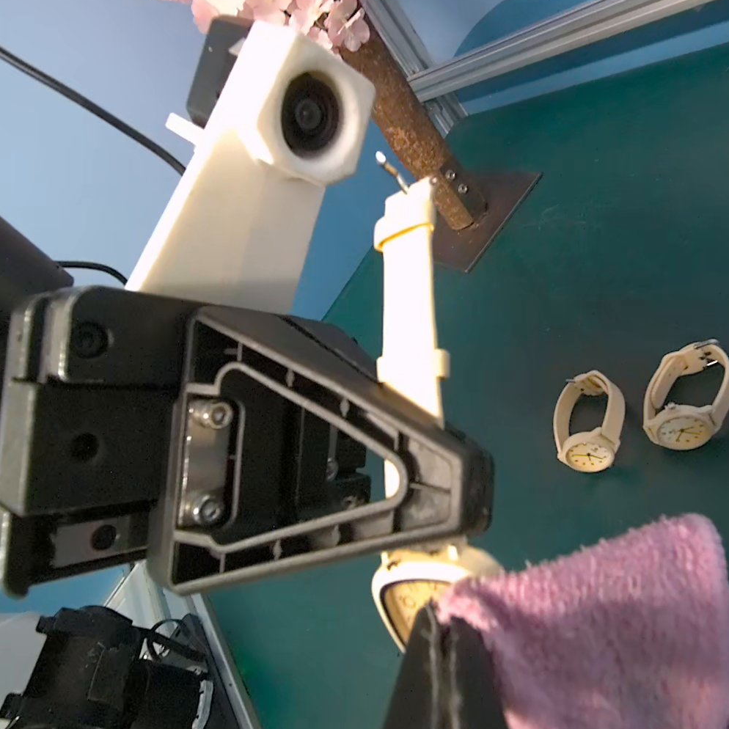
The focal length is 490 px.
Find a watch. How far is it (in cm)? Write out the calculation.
Location: (675, 426)
Edge pixels: (665, 447), (714, 339)
Apparent size = sqrt((714 - 665)**2 + (447 - 339)**2) = 119 px
True size ~ 7.6 cm
Depth = focal length * true size / apparent size = 490 * 7.6 / 119 = 31.3 cm
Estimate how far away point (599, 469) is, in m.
0.330
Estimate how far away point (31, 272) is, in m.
0.165
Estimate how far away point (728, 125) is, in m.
0.451
